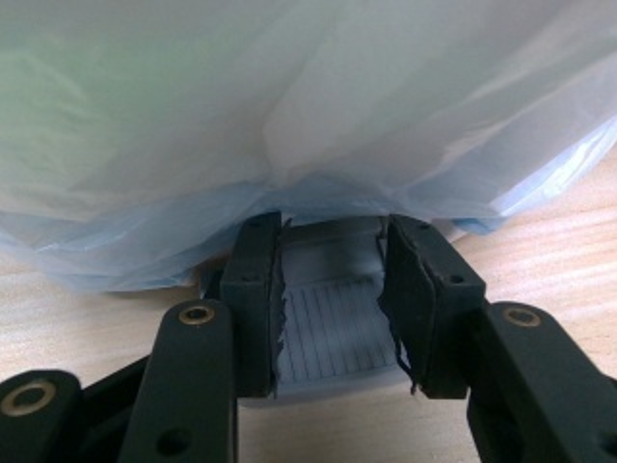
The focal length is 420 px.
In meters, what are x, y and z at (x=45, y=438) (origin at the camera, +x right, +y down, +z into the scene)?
(-0.030, 0.024, 0.047)

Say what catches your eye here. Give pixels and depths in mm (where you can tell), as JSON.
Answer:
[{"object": "white bag", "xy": [278, 107]}, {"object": "grey ribbed pedal", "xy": [330, 323], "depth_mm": 104}]

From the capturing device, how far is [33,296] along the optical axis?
0.123 metres

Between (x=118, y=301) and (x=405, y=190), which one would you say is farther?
(x=118, y=301)

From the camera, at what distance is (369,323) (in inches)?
4.10

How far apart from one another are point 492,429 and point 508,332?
16 millimetres

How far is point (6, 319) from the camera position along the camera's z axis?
119 mm

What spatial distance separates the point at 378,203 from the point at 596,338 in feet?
0.268

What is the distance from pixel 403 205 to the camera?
0.326ft

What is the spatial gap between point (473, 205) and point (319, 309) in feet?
0.149

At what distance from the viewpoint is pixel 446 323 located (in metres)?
0.075

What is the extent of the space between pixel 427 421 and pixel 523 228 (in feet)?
0.252

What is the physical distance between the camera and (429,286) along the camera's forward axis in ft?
0.250

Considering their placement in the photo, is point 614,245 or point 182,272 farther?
point 614,245

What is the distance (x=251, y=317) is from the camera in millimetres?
74

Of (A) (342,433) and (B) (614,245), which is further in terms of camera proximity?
(B) (614,245)

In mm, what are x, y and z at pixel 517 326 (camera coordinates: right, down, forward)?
(33, 15, 66)

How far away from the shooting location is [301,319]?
104mm
